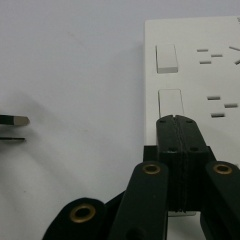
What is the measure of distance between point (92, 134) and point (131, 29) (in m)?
0.12

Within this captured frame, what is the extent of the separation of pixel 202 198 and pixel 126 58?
0.14 m

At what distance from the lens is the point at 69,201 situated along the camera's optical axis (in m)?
0.13

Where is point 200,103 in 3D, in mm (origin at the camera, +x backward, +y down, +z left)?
(-123, -10, -47)

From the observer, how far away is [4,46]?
0.23 meters

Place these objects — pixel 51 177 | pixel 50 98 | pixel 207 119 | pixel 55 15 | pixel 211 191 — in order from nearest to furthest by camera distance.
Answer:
pixel 211 191 < pixel 207 119 < pixel 51 177 < pixel 50 98 < pixel 55 15

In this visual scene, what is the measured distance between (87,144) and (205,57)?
0.10 metres

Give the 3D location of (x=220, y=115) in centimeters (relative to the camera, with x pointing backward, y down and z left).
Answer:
(-11.7, -0.3, -5.8)

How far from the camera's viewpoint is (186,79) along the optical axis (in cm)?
13.4

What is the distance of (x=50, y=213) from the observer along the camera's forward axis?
12.9 cm

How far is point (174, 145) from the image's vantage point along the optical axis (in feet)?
0.25

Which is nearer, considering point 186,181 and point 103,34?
point 186,181

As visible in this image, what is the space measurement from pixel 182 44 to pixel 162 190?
0.12m

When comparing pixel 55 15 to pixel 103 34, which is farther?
pixel 55 15

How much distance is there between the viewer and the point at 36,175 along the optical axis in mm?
144

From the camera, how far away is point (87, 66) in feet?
0.63

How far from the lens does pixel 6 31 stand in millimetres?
240
